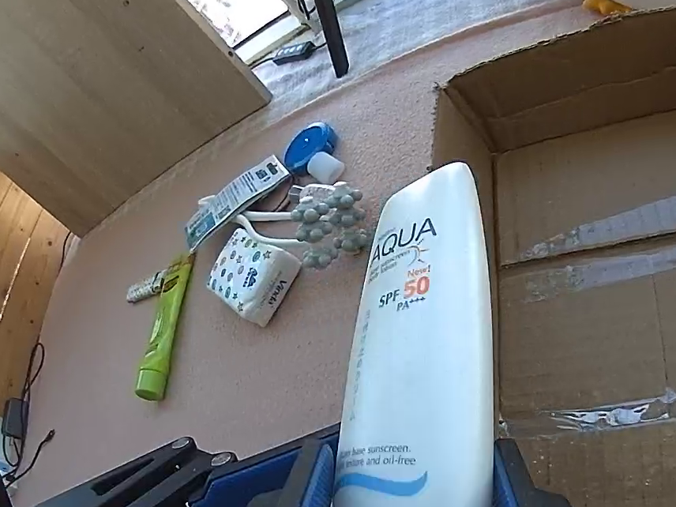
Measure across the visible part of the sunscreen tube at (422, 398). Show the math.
Physical span ≈ 3.8 cm
Edges: (344, 395), (493, 402)
Span in the image = √((493 - 344)² + (402 - 395)²) = 149 px
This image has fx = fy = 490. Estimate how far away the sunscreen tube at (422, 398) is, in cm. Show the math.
Depth = focal length · physical span / span in the image = 490 · 3.8 / 149 = 12.5 cm
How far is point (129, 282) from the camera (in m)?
0.54
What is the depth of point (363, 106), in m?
0.38
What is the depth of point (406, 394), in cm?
11.2
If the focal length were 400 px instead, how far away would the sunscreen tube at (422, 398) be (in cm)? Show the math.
Depth = focal length · physical span / span in the image = 400 · 3.8 / 149 = 10.2 cm
